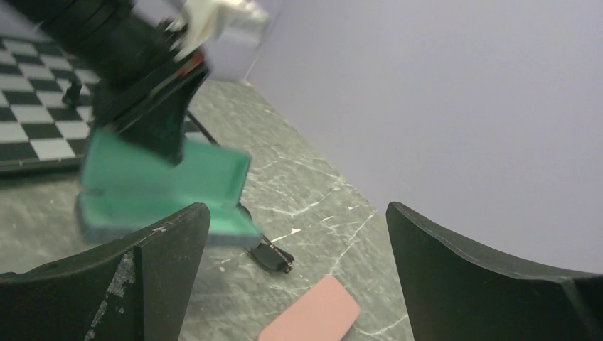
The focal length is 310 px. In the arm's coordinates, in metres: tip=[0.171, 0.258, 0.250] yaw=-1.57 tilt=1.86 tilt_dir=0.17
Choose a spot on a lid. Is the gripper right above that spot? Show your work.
Lid: pixel (122, 167)
Going straight down, the gripper lands: below the image
Error right in the image ≈ -0.119 m
Error up in the image ≈ 0.122 m
Image right, in the arm's axes = (cos(yaw), sin(yaw)) = (cos(-1.57), sin(-1.57)) = (0.001, -1.000)
Image up, in the arm's axes = (-sin(yaw), cos(yaw)) = (1.000, 0.001)
Move = error right · image right + error up · image up = -0.119 · (0.001, -1.000) + 0.122 · (1.000, 0.001) = (0.122, 0.119) m
Target = tip + move = (0.171, 0.258) + (0.122, 0.119) = (0.293, 0.377) m
Distance to move = √(0.122² + 0.119²) = 0.170 m
Lined up (within 0.02 m)? 0.170 ≥ 0.02, so no
